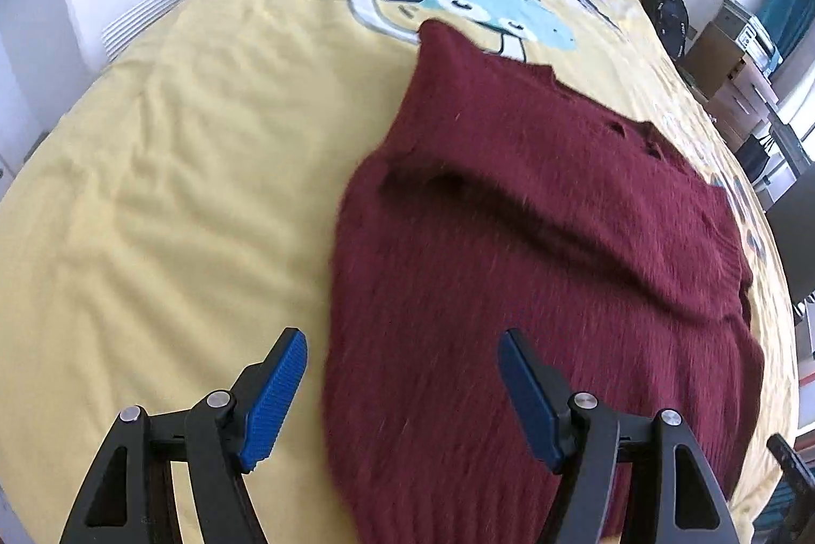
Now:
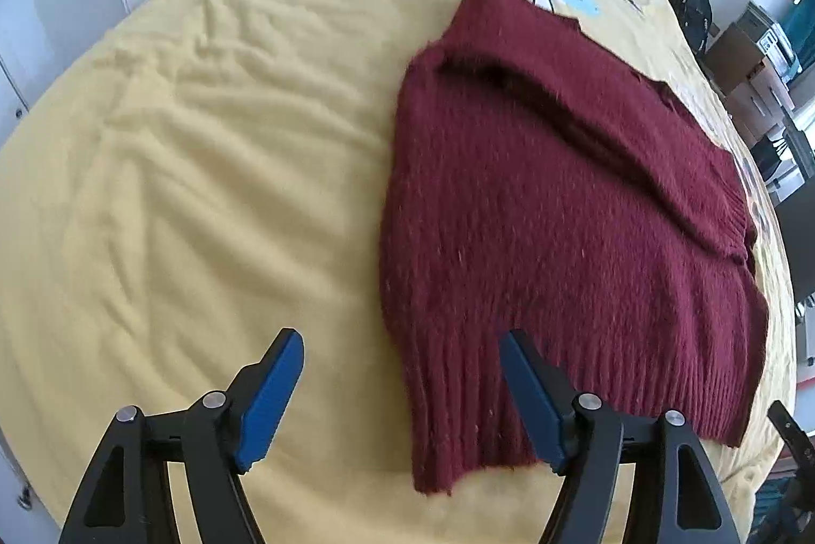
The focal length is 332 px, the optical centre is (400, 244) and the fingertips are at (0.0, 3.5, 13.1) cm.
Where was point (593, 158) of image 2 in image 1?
[566, 261]
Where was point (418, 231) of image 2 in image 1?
[358, 413]
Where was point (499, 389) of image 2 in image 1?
[452, 531]
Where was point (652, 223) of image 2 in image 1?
[633, 323]
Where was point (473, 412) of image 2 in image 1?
out of view
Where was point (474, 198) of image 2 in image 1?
[421, 358]
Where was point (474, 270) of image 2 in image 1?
[421, 437]
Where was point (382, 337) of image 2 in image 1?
[332, 500]
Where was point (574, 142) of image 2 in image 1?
[543, 248]
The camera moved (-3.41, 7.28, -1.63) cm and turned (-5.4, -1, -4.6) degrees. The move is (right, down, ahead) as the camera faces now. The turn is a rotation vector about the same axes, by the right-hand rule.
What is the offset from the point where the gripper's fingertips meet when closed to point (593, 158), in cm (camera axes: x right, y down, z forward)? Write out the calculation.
Same point in image 1: (566, 261)
Lens distortion: too large to triangulate
Depth ≈ 22.1 cm
Right of the camera ≈ 15.1 cm
Down from the camera ≈ -6.7 cm
From the fingertips = (right, down, depth) - fingertips = (15.1, -6.7, 22.1) - (0.0, 3.5, 13.1) = (15.1, -10.2, 9.0) cm
Between the fingers? no
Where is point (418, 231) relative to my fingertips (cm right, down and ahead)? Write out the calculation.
Same point in image 1: (358, 413)
Lens distortion: too large to triangulate
Depth ≈ 17.9 cm
Right of the camera = (x - centre x) × depth / focal length = (418 - 400) × 17.9 / 332 = 1.0 cm
Down from the camera = (y - centre y) × depth / focal length = (231 - 244) × 17.9 / 332 = -0.7 cm
From the fingertips = (right, down, depth) - fingertips = (1.0, -0.7, 17.9) - (0.0, 3.5, 13.1) = (1.0, -4.2, 4.8) cm
Between the fingers? no
